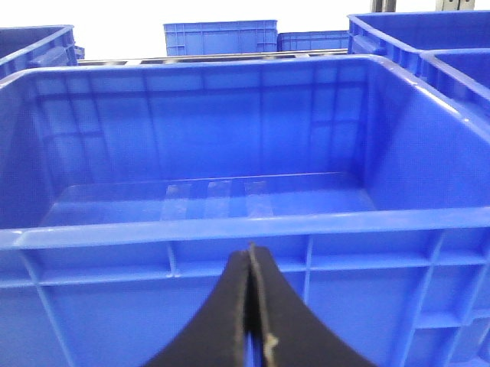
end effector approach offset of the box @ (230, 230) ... 0.051 m
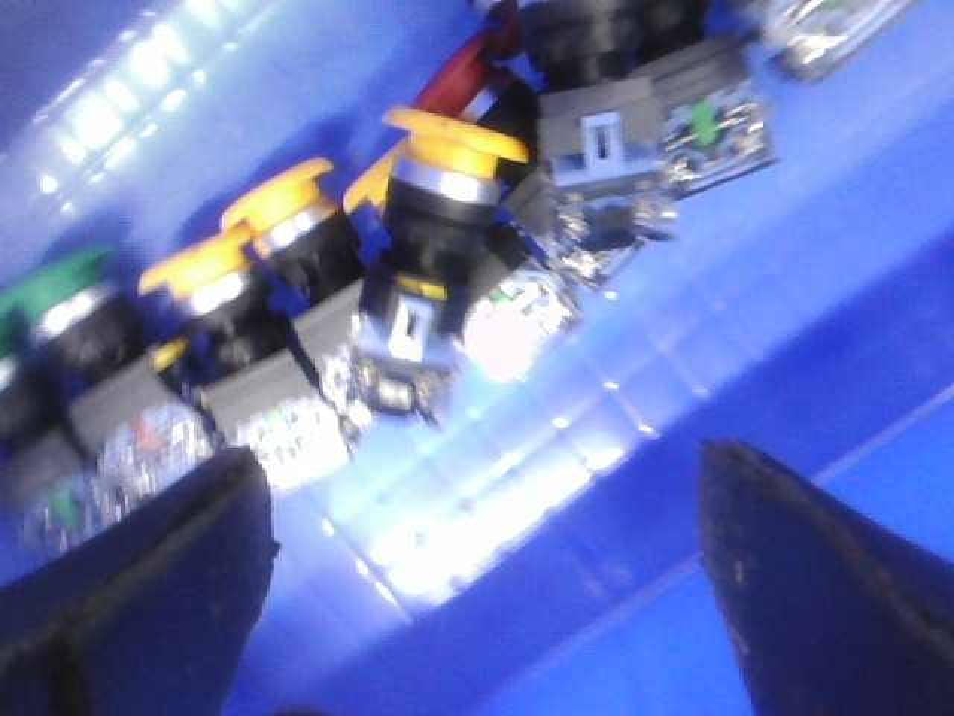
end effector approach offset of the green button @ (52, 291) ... 0.112 m
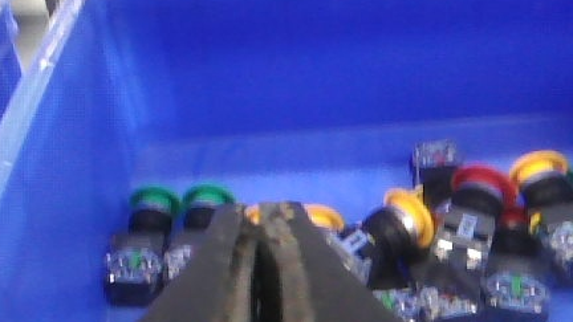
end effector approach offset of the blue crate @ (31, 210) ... 0.174 m
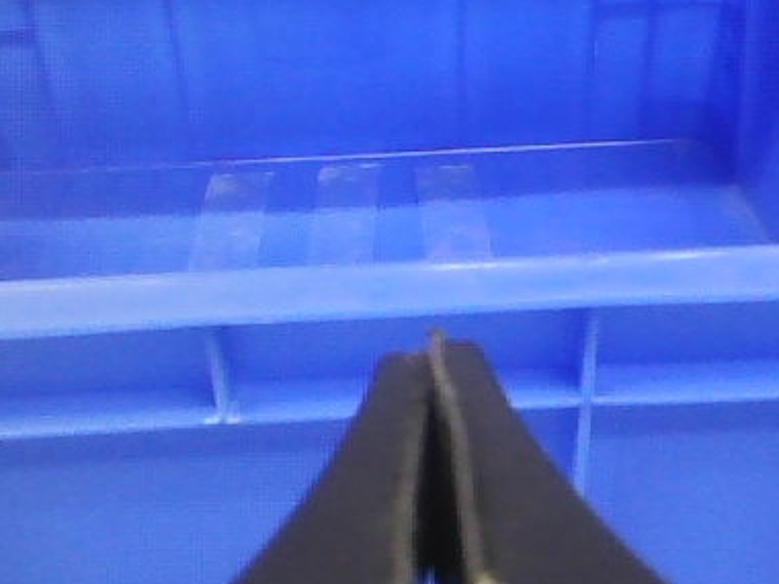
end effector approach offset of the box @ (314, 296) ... 0.051 m
